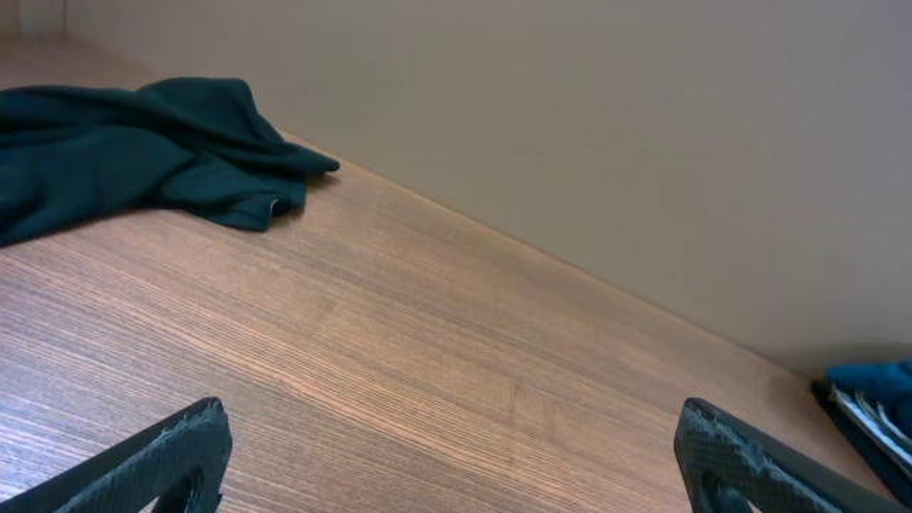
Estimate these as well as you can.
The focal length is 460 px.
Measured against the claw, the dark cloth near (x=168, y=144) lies left.
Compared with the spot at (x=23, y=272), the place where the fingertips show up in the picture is lower.
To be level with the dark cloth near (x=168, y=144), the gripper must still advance 32cm.
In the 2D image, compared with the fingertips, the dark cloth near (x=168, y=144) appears higher.
